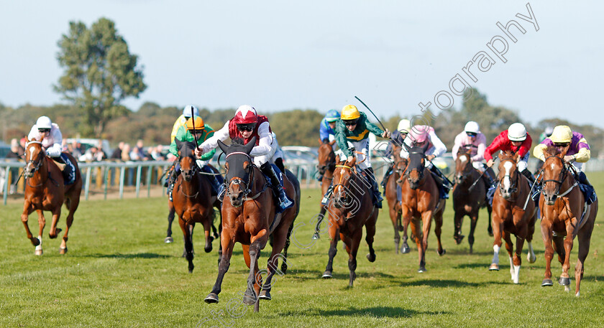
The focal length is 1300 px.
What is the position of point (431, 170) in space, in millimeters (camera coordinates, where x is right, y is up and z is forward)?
(2151, -108, 21625)

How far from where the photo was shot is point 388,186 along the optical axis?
23.7 metres

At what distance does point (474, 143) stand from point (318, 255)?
475 centimetres

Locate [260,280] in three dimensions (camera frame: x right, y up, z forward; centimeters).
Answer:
(-43, -123, 1365)

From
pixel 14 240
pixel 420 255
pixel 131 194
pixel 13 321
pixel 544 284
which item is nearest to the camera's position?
pixel 13 321

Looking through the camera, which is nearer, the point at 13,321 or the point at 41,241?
the point at 13,321

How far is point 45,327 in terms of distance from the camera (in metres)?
12.0

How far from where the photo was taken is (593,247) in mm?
25953

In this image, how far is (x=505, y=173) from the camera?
18.3 m

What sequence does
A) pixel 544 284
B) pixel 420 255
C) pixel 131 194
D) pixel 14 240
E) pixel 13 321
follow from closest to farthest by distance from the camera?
pixel 13 321
pixel 544 284
pixel 420 255
pixel 14 240
pixel 131 194

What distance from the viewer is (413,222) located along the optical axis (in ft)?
69.1

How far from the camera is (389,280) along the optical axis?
18.6m

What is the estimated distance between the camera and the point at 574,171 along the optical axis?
54.5 feet

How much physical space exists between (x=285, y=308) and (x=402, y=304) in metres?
1.67

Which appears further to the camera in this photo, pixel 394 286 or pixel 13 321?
pixel 394 286

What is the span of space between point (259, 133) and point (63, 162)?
854 centimetres

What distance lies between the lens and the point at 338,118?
18.7 metres

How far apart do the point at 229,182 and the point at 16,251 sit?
9880 millimetres

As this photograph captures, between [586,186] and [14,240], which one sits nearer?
[586,186]

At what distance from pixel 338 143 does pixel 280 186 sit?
390cm

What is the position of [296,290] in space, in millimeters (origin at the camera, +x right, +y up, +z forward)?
(-69, -1614, 16547)

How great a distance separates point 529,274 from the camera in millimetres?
19969

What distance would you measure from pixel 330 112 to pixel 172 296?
767 cm
